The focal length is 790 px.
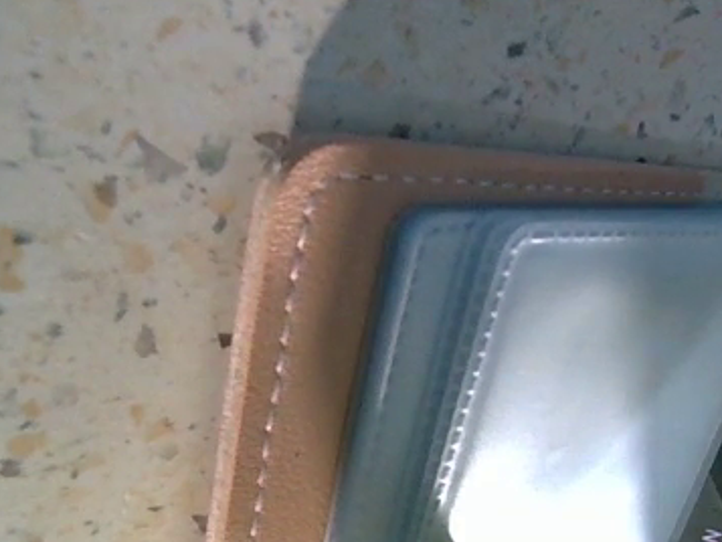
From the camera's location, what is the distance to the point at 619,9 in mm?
79

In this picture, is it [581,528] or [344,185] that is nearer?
[344,185]

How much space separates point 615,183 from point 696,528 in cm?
6.2

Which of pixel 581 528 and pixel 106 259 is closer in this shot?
pixel 106 259

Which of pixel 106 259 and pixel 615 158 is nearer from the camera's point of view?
pixel 106 259

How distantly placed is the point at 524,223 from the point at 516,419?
22 mm

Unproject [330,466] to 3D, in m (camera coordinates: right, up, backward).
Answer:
(-0.003, -0.019, -0.075)

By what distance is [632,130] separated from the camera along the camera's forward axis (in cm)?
8.8

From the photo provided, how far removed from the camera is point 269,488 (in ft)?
0.241

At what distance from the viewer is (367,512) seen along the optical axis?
77 millimetres

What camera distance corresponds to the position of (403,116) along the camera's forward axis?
7.2 centimetres

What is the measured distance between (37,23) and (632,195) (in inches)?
2.39

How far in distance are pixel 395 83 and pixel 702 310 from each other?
0.049 metres

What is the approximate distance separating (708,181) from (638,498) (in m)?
0.044

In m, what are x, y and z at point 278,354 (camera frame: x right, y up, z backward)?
(-0.007, -0.007, -0.069)

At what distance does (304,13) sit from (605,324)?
44 mm

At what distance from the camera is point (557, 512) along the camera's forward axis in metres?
0.093

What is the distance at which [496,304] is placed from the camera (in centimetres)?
7.2

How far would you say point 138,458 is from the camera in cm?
7.3

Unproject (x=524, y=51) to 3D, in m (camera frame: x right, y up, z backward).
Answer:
(0.016, 0.021, -0.075)

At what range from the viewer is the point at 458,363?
0.073 m
